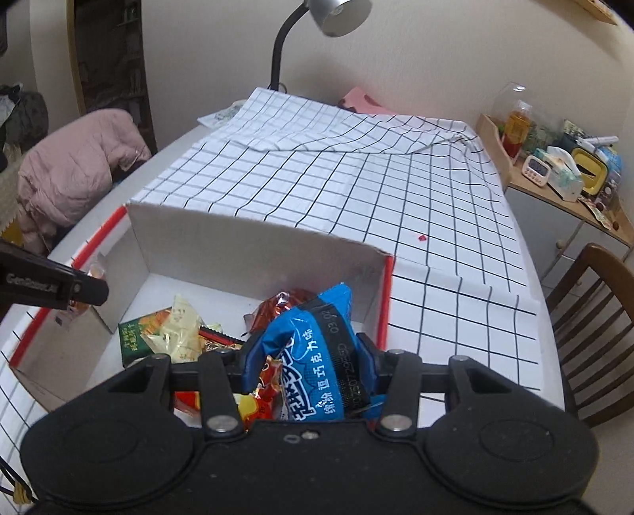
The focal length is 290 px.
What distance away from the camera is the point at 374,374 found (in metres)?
0.099

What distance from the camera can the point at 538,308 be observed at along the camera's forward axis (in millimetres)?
338

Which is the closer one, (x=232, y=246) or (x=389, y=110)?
(x=232, y=246)

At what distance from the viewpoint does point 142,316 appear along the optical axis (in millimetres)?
287

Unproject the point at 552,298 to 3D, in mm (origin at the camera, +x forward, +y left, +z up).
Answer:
(631, -687, -82)

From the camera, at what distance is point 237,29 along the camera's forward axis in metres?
0.720

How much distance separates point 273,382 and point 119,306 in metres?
0.209

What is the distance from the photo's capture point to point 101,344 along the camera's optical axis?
0.848ft

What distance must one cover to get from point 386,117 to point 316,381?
0.791 meters

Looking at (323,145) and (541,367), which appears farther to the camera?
(323,145)

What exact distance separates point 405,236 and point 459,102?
66.2 cm

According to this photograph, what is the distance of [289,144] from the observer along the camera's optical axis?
1.930 feet

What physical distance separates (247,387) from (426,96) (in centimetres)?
97.5

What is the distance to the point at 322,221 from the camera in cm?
43.8

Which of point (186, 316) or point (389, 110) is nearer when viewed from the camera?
point (186, 316)

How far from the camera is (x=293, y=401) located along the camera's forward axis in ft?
0.387

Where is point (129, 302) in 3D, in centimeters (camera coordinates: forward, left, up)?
(30.5, 21.9, -3.9)

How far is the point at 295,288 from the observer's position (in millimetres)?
304

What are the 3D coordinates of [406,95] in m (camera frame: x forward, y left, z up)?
(0.787, -0.302, 0.557)

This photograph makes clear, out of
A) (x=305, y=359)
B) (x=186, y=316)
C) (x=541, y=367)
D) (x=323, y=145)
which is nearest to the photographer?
(x=305, y=359)

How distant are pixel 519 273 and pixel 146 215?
53.4cm

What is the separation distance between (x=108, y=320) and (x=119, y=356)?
0.042m

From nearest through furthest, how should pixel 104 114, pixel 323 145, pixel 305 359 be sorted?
pixel 305 359 < pixel 323 145 < pixel 104 114
